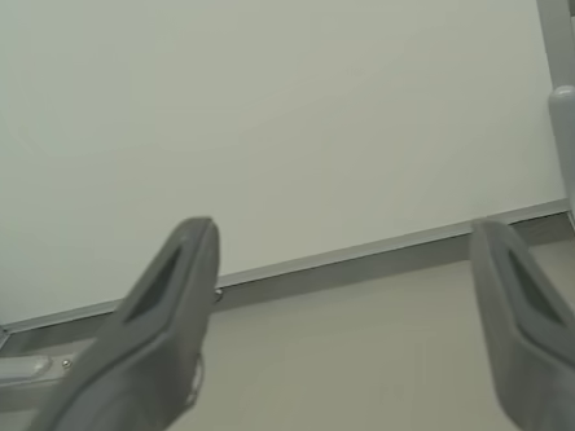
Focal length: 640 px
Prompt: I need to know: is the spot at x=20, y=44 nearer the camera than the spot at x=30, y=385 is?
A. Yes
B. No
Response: A

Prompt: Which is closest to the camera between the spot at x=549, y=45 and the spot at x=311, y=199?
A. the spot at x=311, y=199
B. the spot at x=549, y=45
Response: B

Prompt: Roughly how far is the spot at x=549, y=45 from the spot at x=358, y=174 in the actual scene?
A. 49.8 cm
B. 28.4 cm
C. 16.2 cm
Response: B

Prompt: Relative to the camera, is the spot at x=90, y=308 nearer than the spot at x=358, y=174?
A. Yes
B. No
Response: B

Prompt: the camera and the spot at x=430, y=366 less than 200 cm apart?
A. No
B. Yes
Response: B

